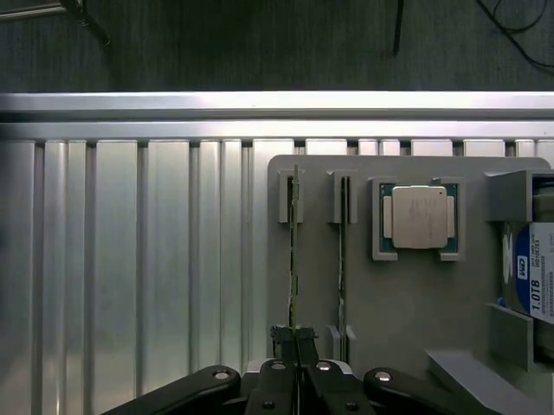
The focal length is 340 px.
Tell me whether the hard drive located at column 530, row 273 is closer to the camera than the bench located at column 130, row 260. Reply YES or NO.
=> YES
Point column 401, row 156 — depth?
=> 0.250 meters
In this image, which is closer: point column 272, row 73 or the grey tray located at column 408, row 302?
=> the grey tray located at column 408, row 302
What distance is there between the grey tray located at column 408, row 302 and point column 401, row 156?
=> 0.107 meters
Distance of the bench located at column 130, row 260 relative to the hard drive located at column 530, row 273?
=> 0.274 meters
